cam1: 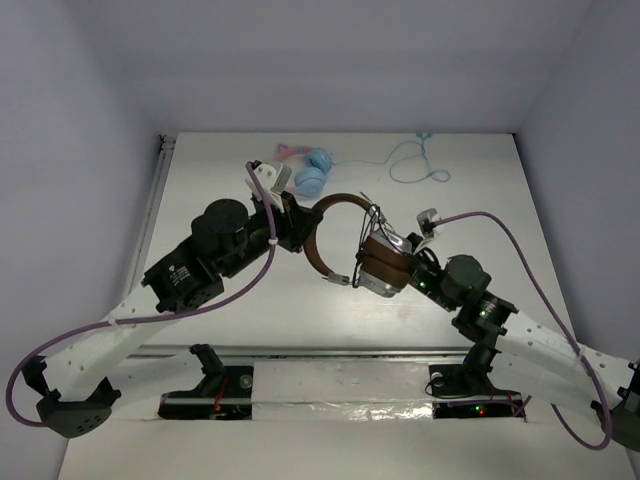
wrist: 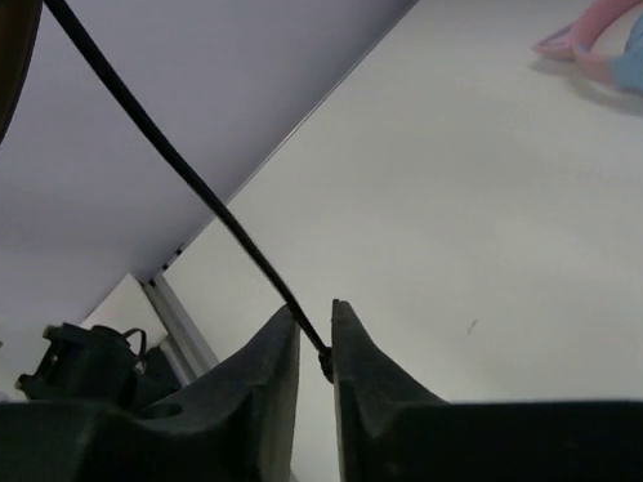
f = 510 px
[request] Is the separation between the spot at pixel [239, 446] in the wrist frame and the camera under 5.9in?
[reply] yes
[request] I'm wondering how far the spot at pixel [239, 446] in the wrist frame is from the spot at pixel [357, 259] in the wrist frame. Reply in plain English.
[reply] Roughly 18.0in.
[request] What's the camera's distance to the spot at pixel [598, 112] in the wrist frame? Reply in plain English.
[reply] Looks like 17.9in.
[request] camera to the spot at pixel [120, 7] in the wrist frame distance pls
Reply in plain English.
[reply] 25.1in, roughly.
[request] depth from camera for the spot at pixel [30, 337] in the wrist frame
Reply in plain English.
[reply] It's 17.8in away.
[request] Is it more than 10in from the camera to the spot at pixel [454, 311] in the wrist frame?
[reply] yes
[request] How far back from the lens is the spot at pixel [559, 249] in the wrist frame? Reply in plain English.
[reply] Depth: 15.6in.
